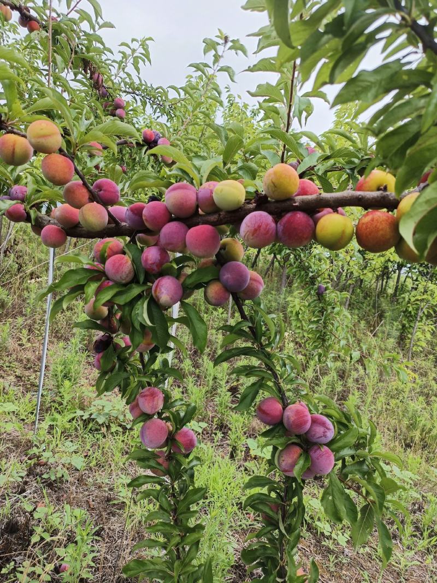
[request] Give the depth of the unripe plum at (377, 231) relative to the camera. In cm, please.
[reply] 39.7 centimetres
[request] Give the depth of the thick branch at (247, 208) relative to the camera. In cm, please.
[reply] 47.8 centimetres
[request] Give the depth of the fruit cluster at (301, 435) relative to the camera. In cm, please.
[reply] 63.9 centimetres
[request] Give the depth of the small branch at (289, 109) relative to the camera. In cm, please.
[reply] 56.5 centimetres
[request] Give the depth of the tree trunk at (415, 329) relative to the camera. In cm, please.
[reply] 304.9 centimetres
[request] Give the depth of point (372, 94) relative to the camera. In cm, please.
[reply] 32.6 centimetres
